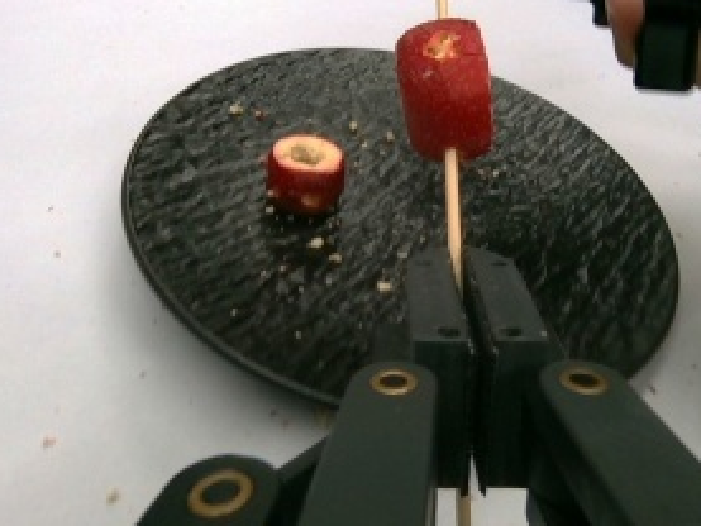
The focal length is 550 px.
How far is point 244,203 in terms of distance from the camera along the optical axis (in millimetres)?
206

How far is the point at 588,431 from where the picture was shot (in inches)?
2.25

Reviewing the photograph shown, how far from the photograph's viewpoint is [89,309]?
0.181m

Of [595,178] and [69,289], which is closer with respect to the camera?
[69,289]

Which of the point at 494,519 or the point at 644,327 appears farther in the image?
the point at 644,327

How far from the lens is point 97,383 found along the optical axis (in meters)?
0.164

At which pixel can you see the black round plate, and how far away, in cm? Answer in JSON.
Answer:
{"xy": [570, 238], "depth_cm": 21.4}

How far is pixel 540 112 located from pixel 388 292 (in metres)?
0.140

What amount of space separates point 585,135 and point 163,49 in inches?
8.70

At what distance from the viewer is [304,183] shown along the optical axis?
0.642 feet

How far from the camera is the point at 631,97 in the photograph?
33.8cm

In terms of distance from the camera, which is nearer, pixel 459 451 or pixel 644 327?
pixel 459 451

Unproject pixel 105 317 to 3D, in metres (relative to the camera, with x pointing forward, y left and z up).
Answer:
(0.180, 0.076, -0.017)

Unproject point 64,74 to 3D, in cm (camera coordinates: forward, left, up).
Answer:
(27.0, 13.4, 8.9)

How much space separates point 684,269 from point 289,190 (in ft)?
0.573

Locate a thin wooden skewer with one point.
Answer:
[451,201]

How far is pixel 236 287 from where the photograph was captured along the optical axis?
0.566 feet

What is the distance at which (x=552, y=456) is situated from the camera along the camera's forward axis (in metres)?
0.062

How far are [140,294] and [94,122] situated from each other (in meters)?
0.102
